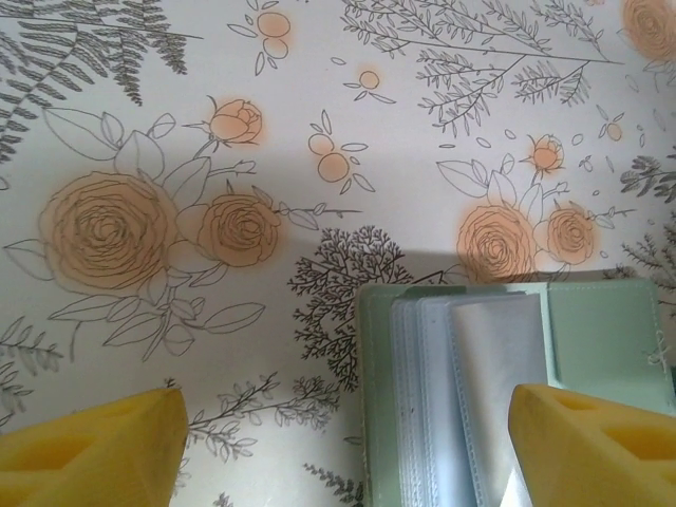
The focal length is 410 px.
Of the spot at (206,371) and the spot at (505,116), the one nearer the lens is the spot at (206,371).
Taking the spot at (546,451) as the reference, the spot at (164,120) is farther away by 0.068 m.
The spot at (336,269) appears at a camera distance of 0.153 m.
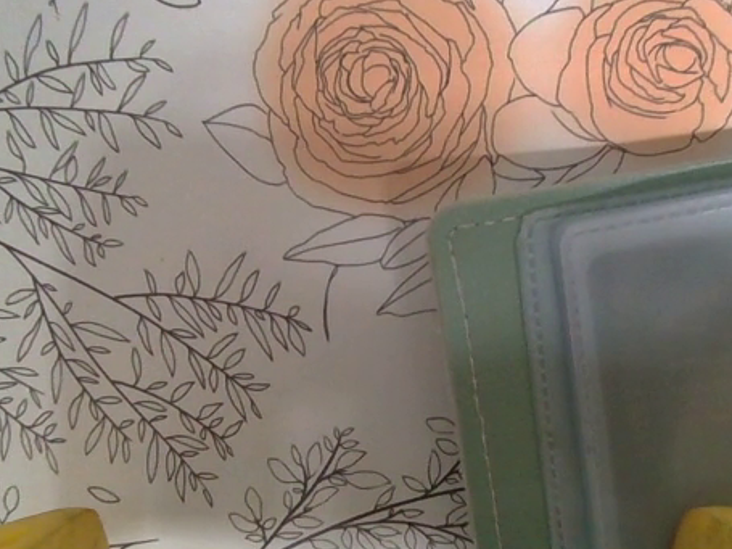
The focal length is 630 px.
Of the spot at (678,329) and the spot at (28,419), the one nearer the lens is the spot at (678,329).
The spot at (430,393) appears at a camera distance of 0.100 m.
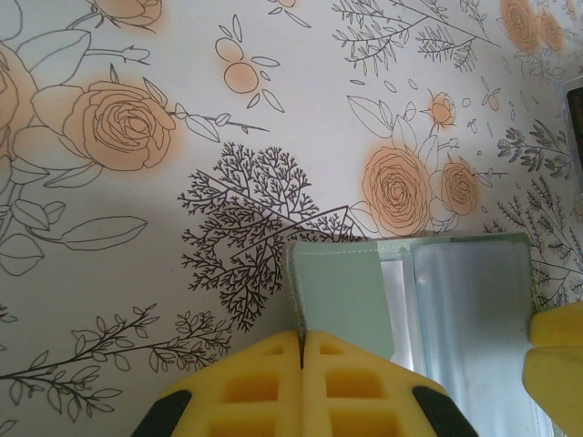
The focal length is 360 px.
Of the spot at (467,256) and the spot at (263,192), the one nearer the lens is the spot at (263,192).
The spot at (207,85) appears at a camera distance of 0.114 m.
